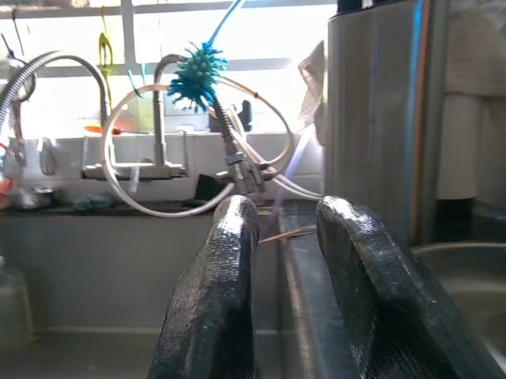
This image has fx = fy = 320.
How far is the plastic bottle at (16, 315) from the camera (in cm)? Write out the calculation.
Actual size ≈ 13.1 cm
Opposite edges: (16, 271), (16, 347)
Size in pixels = 347 - 271 = 76 px
Depth = focal length × actual size / size in pixels = 320 × 13.1 / 76 = 55.2 cm
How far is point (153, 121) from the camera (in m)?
0.542
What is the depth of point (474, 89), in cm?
41.0
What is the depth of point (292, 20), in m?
0.568
